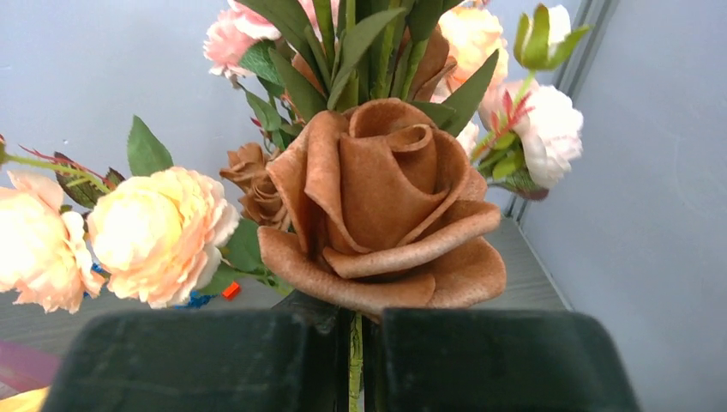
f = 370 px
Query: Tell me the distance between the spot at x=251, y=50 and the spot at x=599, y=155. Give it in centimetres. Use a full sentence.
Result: The Euclidean distance from the spot at x=251, y=50 to the spot at x=599, y=155 measures 47.5 centimetres.
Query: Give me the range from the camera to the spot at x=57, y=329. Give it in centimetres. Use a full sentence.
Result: The spot at x=57, y=329 appears at a camera distance of 54.9 centimetres.
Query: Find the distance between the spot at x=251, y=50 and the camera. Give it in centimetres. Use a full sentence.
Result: The distance from the camera to the spot at x=251, y=50 is 24.2 centimetres.
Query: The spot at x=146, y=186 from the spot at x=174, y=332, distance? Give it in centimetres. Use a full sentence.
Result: The spot at x=146, y=186 and the spot at x=174, y=332 sit about 18.7 centimetres from each other.
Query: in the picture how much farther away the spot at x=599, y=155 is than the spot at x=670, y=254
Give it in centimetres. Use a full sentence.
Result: The spot at x=599, y=155 sits deeper in the scene than the spot at x=670, y=254, by 8.8 centimetres.
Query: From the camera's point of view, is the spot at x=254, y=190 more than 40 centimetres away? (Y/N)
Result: N
